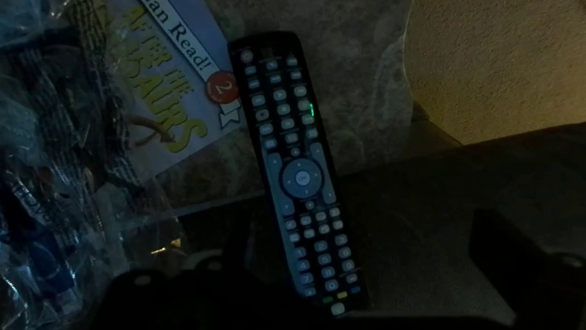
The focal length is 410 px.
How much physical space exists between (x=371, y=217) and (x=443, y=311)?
85 millimetres

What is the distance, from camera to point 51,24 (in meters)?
0.189

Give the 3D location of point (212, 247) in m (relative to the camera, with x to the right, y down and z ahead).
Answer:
(-0.061, 0.063, 0.308)

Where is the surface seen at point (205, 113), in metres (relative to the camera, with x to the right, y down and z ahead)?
(-0.065, -0.039, 0.304)

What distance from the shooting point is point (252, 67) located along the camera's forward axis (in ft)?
0.856

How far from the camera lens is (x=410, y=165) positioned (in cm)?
37.7

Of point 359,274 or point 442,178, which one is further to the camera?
point 442,178

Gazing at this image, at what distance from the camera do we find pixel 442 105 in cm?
105.8

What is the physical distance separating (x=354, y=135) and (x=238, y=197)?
114 millimetres

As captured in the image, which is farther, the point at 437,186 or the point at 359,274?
the point at 437,186

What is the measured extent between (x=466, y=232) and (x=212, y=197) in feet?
0.678

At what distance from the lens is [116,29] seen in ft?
0.843

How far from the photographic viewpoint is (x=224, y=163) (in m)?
0.331

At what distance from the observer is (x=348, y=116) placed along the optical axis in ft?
1.127

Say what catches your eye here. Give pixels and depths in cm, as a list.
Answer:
- booklet (170, 62): 27.9 cm

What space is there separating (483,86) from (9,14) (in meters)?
1.081

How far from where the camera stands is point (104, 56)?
9.28 inches

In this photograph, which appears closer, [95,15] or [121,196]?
[95,15]
